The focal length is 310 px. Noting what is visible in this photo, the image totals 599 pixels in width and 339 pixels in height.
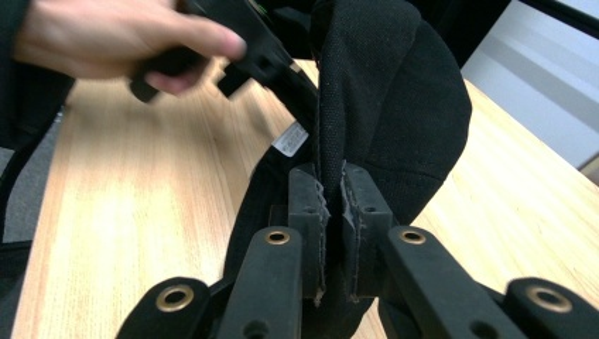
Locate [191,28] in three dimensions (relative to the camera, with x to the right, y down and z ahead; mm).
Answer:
(-63, -82, 179)

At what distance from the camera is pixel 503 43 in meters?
1.291

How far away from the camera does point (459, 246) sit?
10.27 inches

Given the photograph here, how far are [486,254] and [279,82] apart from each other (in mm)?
226

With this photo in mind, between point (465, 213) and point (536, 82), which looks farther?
point (536, 82)

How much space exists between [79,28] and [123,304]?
157mm

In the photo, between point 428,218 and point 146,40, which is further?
point 428,218

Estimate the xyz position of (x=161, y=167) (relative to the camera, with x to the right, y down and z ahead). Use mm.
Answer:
(-107, -1, 239)

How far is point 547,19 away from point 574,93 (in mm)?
302

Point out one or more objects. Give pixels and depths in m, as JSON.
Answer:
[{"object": "cap", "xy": [394, 106], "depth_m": 0.144}]

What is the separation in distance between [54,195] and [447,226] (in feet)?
0.997

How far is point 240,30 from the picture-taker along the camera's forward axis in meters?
0.184

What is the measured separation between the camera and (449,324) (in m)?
0.047

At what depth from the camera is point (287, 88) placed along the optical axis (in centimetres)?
21.4

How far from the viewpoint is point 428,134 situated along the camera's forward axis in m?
0.149

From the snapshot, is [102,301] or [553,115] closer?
[102,301]

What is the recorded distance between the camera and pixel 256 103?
1.090 feet

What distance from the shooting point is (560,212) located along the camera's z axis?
0.339m
